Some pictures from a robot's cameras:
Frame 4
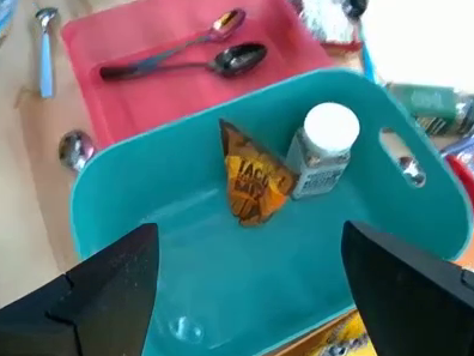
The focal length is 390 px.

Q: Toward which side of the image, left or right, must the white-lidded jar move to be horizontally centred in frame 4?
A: left
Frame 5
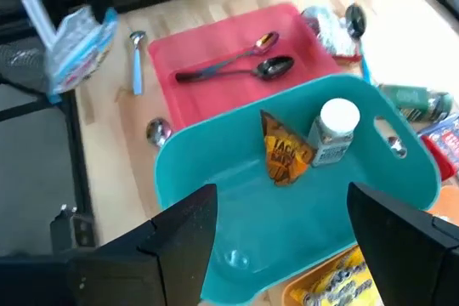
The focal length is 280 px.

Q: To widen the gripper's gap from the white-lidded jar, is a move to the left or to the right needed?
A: left
